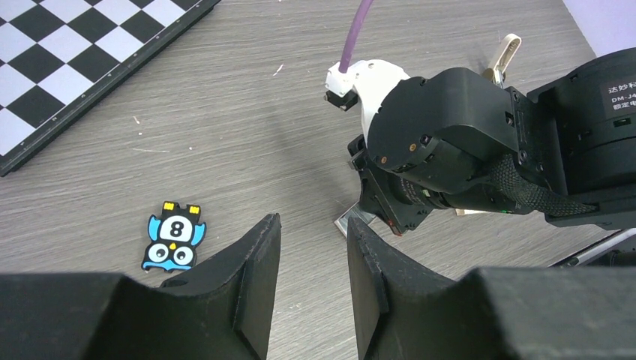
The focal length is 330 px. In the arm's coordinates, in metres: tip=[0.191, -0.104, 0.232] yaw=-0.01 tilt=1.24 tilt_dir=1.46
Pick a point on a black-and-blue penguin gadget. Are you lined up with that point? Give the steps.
Black-and-blue penguin gadget: pixel (175, 230)
Where the gripper would land, going straight down: (258, 267)
Gap right in the image ≈ -0.086 m
Gap up in the image ≈ 0.031 m
Image right, in the arm's axes = (cos(yaw), sin(yaw)) = (cos(-0.01), sin(-0.01)) = (1.000, -0.010)
Image up, in the arm's axes = (-sin(yaw), cos(yaw)) = (0.010, 1.000)
Move = gap right × image right + gap up × image up = -0.086 × (1.000, -0.010) + 0.031 × (0.010, 1.000) = (-0.086, 0.032) m
Goal = tip + move = (0.191, -0.104) + (-0.086, 0.032) = (0.105, -0.072) m
Distance to move = √((-0.086)² + 0.032²) = 0.092 m
Lined up (within 0.02 m)? 0.092 ≥ 0.02, so no
